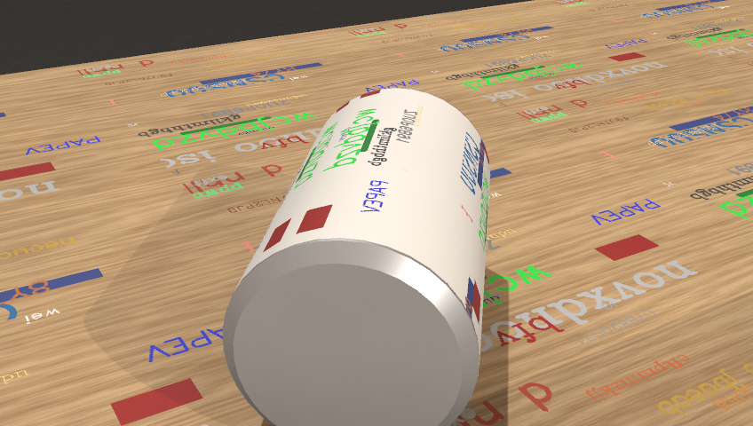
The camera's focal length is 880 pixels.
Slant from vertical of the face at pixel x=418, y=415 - 0 deg
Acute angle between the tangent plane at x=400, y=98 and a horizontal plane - 1 deg
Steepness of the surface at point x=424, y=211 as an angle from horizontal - 31 deg
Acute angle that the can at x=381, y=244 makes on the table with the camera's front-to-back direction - 8 deg
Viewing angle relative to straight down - 63 deg
